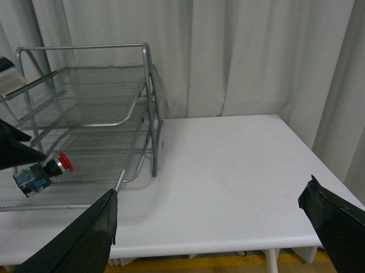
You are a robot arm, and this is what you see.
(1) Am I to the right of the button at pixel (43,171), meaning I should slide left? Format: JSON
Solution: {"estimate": true}
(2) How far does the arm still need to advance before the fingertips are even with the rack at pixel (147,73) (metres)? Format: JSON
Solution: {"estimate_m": 0.423}
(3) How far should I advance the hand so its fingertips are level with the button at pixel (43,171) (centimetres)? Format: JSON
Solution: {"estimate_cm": 20.2}
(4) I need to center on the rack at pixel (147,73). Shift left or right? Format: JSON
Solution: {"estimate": "left"}
